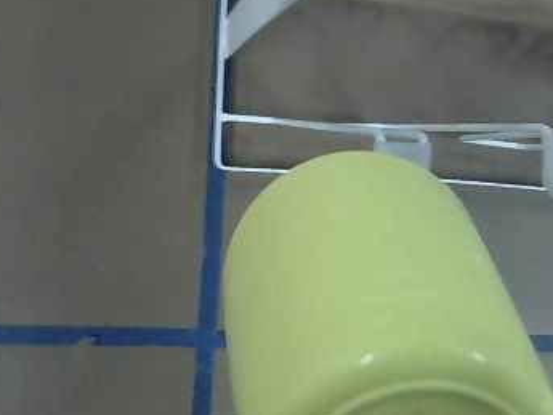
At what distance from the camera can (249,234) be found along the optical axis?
0.176m

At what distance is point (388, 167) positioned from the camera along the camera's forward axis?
0.177 metres

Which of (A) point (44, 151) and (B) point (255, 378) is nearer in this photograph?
(B) point (255, 378)

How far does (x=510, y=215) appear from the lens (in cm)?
43.0

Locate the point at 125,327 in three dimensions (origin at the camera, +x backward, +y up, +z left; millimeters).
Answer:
(-393, -62, 77)

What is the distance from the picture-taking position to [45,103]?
1.243 ft

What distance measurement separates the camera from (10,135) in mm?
377

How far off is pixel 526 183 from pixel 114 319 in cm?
24.4

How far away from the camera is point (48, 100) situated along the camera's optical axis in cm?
37.9

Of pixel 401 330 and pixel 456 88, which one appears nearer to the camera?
pixel 401 330

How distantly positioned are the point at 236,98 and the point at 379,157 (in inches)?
8.78

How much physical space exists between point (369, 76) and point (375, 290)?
29.1 centimetres

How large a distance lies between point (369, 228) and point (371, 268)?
0.014 m

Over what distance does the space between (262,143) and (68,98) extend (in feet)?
0.327

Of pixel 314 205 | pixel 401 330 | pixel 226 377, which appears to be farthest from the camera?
pixel 226 377

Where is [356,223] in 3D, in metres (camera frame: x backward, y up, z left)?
(-0.154, -0.003, -0.017)

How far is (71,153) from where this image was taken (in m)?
0.383

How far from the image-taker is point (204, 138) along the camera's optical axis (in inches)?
15.53

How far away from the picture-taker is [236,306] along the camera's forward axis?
161 millimetres

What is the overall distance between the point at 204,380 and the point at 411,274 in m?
0.284

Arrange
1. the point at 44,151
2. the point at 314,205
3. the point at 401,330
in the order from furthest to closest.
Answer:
the point at 44,151 → the point at 314,205 → the point at 401,330

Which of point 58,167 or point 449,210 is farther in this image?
point 58,167

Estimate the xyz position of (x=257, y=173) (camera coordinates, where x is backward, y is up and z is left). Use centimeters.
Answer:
(-40.1, 1.8, 1.0)
